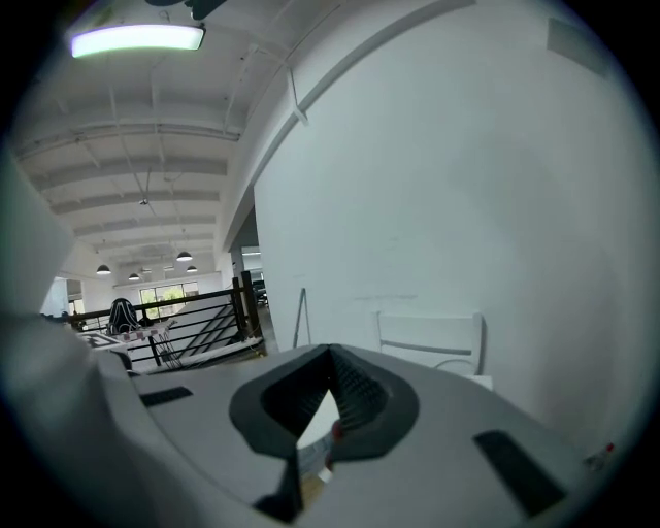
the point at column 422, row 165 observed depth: 16 inches
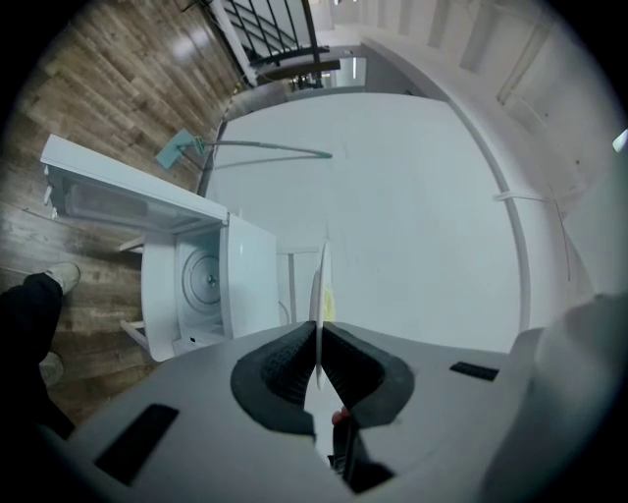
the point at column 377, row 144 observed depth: 28 inches
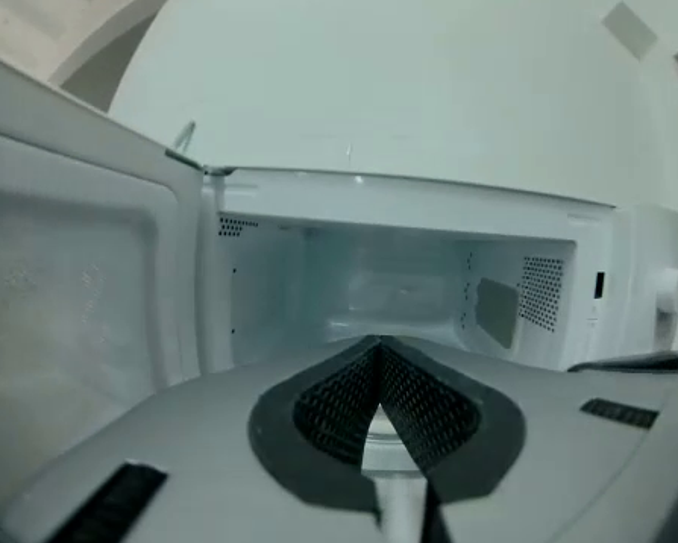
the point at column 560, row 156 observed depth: 14 inches
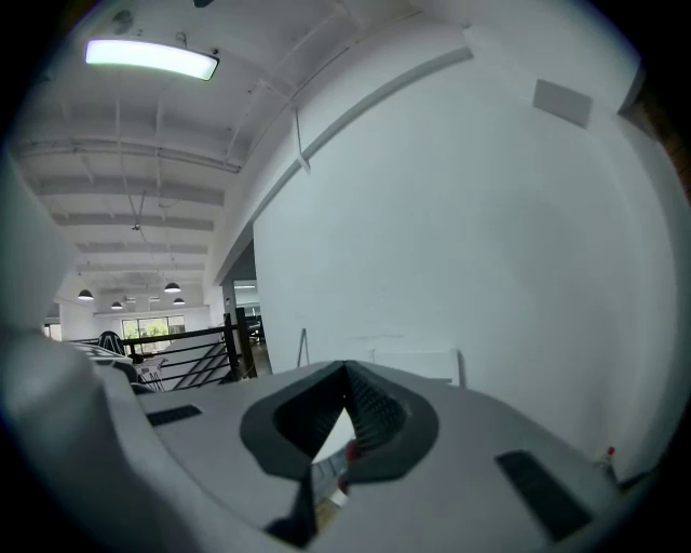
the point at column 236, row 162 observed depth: 75 inches
